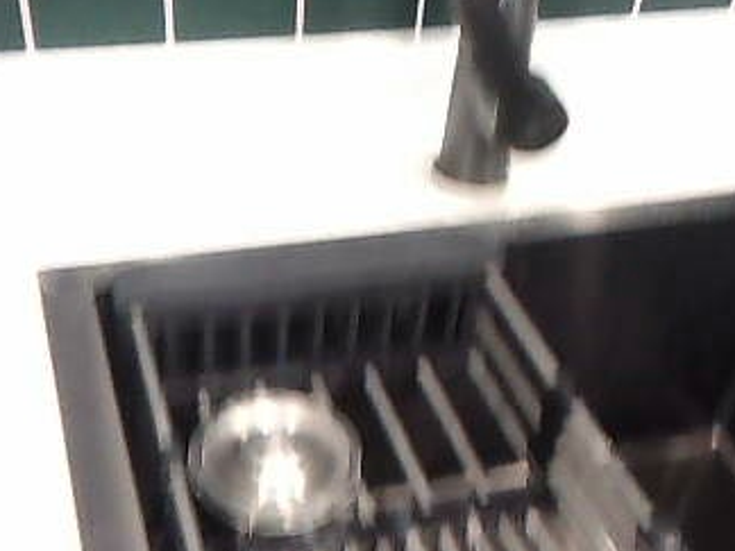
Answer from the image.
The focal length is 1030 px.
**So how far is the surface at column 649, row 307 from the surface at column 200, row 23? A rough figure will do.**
Around 33 cm, point to point.

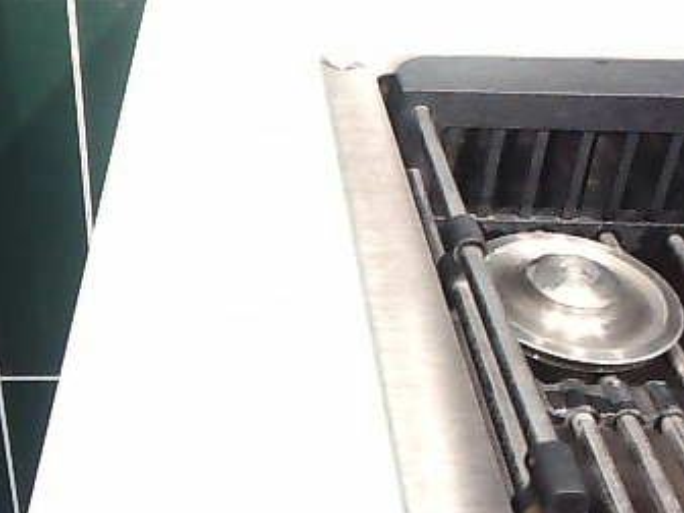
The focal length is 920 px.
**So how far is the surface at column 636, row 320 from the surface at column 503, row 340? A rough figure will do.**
Around 12 cm, point to point.

